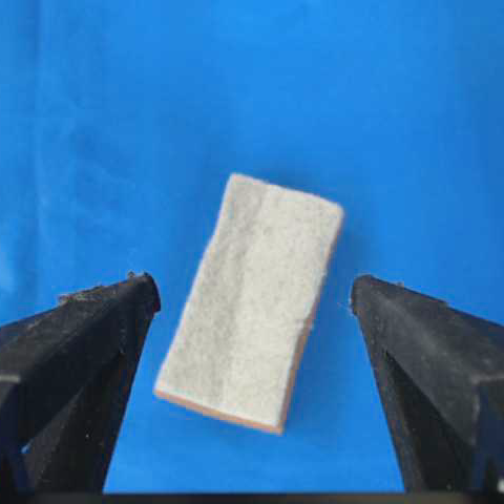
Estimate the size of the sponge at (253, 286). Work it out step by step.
Actual span: about 10.9 cm
Opposite edges: (216, 417), (281, 188)
Apparent span = sqrt((281 - 216)^2 + (417 - 188)^2) = 238 px
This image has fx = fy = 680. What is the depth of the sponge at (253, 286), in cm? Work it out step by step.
Depth = focal length * actual span / apparent span = 680 * 10.9 / 238 = 31.1 cm
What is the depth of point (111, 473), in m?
0.301
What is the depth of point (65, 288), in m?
0.325
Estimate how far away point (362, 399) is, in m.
0.314
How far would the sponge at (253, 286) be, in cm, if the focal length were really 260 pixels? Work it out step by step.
Depth = focal length * actual span / apparent span = 260 * 10.9 / 238 = 11.9 cm
